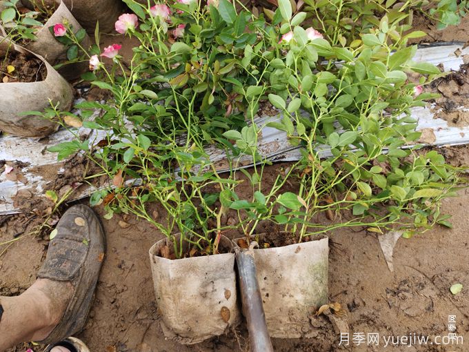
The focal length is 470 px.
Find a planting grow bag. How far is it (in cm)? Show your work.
Position in the image: (195, 293)
Edges: (176, 237), (212, 336)
Span in the image = √((212 − 176)² + (336 − 237)²) = 105 px
True span ≈ 19.1 cm
Depth = focal length × true span ÷ span in the image = 470 × 19.1 ÷ 105 = 85.5 cm
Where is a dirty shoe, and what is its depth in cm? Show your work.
Position in the image: (74, 266)
Edges: (66, 337), (81, 205)
Span in the image = √((81 − 66)² + (337 − 205)²) = 133 px
True span ≈ 27.9 cm
Depth = focal length × true span ÷ span in the image = 470 × 27.9 ÷ 133 = 98.6 cm
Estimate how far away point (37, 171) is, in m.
1.032
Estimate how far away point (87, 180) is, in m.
1.024
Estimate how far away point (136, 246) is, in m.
1.012
